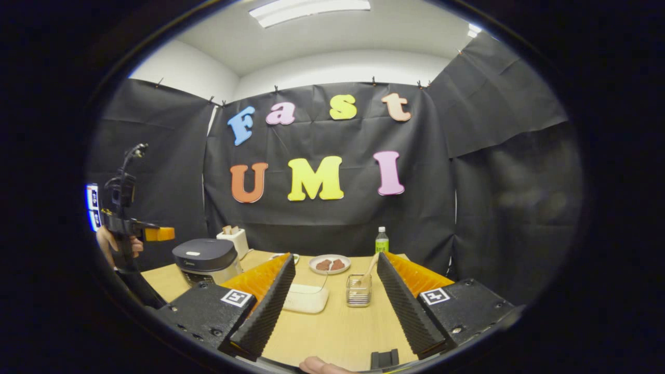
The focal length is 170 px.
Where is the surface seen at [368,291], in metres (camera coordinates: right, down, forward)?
(0.106, 0.345, 0.412)

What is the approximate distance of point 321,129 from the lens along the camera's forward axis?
107.8 cm

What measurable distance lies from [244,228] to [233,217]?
13.3 centimetres

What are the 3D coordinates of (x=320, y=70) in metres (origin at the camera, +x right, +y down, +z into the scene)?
(-0.147, -1.596, 1.526)

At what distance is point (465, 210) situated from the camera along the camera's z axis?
0.80 meters

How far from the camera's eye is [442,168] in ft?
3.08

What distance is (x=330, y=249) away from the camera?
3.257ft

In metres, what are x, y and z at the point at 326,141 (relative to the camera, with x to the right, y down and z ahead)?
(-0.044, -0.362, 1.071)

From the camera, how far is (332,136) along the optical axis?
3.497ft

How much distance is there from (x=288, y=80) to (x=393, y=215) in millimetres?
2003

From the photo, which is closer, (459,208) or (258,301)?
(258,301)

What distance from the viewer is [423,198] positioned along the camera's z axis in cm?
95.4

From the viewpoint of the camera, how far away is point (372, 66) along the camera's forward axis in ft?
4.62

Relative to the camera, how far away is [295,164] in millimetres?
1082

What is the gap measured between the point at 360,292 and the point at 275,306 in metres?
0.44

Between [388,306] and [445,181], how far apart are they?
91.8cm

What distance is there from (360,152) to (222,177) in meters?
1.01

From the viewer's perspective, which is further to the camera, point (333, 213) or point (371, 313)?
point (333, 213)

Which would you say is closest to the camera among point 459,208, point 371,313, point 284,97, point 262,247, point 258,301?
point 258,301

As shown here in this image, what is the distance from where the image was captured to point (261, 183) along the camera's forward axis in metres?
1.07

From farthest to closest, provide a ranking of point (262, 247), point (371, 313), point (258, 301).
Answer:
1. point (262, 247)
2. point (371, 313)
3. point (258, 301)

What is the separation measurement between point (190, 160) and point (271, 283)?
137.8 centimetres

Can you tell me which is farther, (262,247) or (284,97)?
(284,97)
